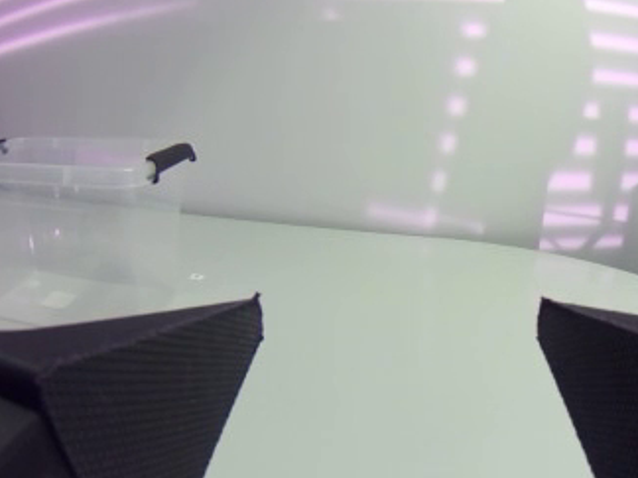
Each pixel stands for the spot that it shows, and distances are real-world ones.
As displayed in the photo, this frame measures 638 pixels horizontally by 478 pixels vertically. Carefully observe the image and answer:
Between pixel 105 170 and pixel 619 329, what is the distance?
0.363 meters

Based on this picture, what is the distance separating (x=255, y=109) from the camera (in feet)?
2.567

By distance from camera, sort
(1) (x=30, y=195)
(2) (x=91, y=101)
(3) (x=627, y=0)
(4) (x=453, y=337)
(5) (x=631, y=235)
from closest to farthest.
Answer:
(1) (x=30, y=195) → (4) (x=453, y=337) → (3) (x=627, y=0) → (5) (x=631, y=235) → (2) (x=91, y=101)

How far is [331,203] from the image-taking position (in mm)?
814

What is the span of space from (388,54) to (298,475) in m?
0.661

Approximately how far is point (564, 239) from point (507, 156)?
0.204m

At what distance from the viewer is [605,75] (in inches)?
25.84

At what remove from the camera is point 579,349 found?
0.077 m

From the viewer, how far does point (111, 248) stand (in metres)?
0.374

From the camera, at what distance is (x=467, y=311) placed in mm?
516

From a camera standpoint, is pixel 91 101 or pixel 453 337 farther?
pixel 91 101

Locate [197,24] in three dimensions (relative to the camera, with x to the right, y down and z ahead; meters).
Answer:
(-0.241, -0.388, 0.749)

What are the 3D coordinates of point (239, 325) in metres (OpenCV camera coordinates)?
(-0.018, 0.019, 0.095)

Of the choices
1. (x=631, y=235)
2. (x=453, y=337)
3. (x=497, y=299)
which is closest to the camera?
(x=453, y=337)

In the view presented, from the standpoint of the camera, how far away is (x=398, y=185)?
0.784m

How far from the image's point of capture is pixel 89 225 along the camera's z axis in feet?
1.189

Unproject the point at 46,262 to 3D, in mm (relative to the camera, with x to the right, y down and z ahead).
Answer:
(-272, 29, 384)

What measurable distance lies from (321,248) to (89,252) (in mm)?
395

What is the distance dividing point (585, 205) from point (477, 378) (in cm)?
53.6

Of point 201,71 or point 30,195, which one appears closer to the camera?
point 30,195

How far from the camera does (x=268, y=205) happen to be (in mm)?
834

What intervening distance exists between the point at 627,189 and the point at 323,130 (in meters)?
0.596

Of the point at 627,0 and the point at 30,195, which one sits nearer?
the point at 30,195
